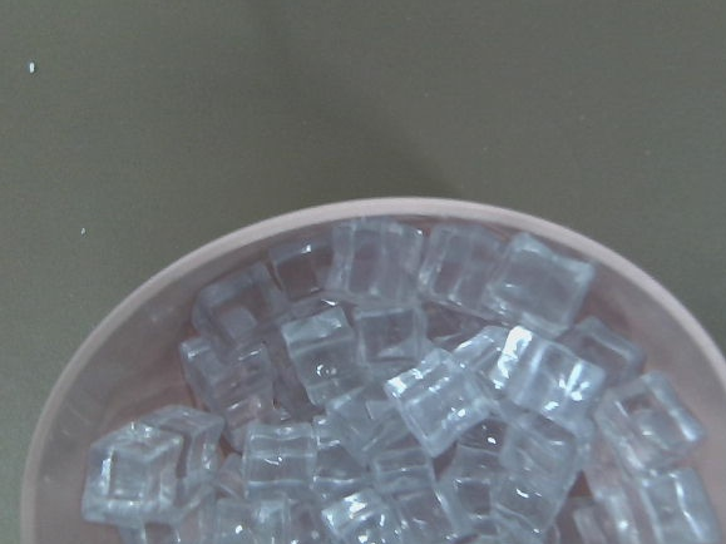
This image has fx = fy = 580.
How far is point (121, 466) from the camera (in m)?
0.18
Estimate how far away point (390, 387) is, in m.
0.19
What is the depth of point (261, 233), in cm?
22.7
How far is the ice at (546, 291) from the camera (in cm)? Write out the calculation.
Physical size: about 3.0 cm
Endpoints: (497, 268), (579, 307)
Size in the image = sqrt((579 - 497)^2 + (307 - 268)^2) = 91 px
Depth = focal length * physical size / size in the image = 580 * 3.0 / 91 = 19.1 cm
